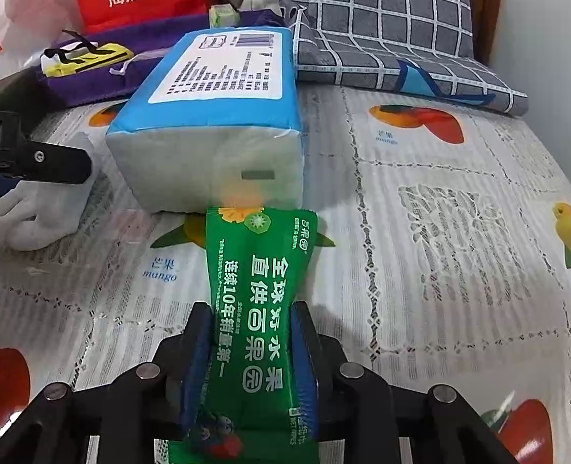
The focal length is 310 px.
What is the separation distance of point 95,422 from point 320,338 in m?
0.070

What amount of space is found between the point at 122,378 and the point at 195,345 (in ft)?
0.080

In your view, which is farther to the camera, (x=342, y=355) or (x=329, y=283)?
(x=329, y=283)

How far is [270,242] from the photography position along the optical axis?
140 mm

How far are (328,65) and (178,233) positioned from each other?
19.6 cm

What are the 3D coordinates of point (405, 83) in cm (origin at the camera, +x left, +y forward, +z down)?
(-11.4, 25.1, -13.6)

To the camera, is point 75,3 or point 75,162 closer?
point 75,162

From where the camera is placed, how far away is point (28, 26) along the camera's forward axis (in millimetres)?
286

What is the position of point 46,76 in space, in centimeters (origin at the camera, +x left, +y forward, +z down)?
(27.1, 24.9, -18.4)

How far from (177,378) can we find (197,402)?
0.010 m

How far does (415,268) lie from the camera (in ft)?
0.462

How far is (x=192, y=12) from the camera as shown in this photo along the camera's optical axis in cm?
37.2

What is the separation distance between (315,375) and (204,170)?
9.9cm

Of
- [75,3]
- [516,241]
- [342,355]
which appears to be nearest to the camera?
[342,355]

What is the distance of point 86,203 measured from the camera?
0.164m

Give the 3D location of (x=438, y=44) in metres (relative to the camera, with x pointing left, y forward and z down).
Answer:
(-0.211, 0.326, -0.247)

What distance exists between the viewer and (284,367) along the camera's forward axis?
0.108m

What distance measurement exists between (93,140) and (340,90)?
21.6cm

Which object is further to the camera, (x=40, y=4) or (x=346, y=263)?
(x=40, y=4)

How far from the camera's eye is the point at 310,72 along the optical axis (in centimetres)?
24.7

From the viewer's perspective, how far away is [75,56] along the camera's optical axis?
0.296m

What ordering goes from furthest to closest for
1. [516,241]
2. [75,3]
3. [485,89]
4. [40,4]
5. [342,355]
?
[75,3] → [40,4] → [485,89] → [516,241] → [342,355]

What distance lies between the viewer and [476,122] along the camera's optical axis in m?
0.242
